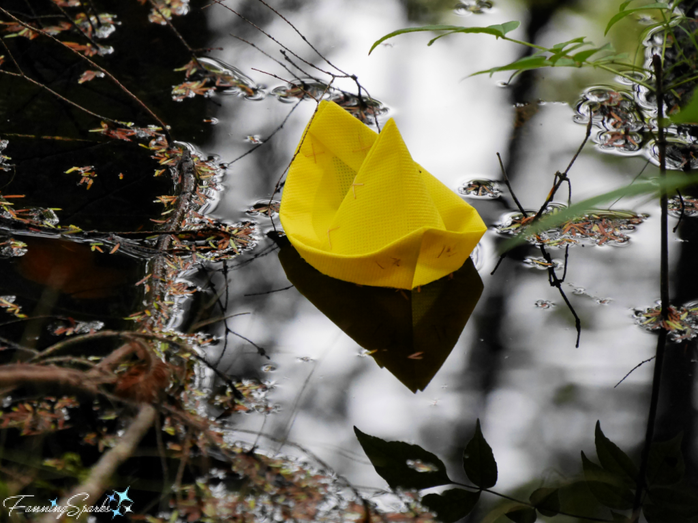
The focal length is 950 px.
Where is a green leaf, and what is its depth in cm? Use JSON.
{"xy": [454, 28], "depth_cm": 66.2}
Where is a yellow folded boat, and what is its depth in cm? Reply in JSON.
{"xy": [372, 207], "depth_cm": 85.8}
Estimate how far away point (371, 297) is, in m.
0.878
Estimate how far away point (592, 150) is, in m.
1.081
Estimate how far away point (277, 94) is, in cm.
118.8
